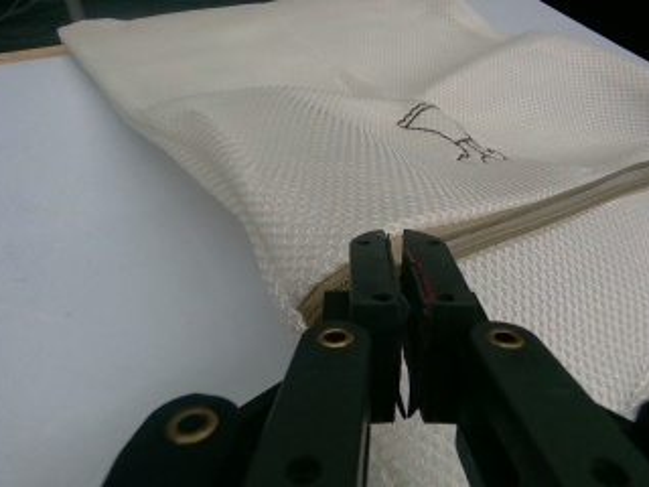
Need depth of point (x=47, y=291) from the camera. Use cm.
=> Its depth is about 22.4 cm.
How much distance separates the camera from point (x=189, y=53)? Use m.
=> That's 0.364 m.
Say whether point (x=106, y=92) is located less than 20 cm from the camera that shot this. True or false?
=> False.
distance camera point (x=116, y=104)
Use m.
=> Point (x=116, y=104) sits about 0.308 m away.
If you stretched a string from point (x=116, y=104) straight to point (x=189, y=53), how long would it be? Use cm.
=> Approximately 8.7 cm.
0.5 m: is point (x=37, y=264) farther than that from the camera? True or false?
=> False.
